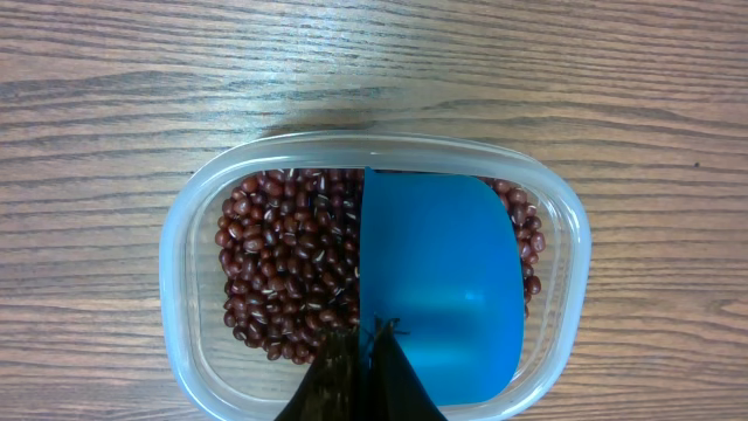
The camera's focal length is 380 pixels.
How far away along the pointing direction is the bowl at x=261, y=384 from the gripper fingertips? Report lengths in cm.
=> 9.1
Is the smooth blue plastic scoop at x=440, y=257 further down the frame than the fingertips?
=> no
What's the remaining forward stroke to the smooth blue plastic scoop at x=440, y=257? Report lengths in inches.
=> 1.3
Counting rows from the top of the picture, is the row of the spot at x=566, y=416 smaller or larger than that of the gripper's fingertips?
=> larger
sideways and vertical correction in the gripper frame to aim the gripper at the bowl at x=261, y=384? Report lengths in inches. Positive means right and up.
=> -2.6, -4.7
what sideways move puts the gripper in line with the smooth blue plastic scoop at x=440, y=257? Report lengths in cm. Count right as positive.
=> 2.2
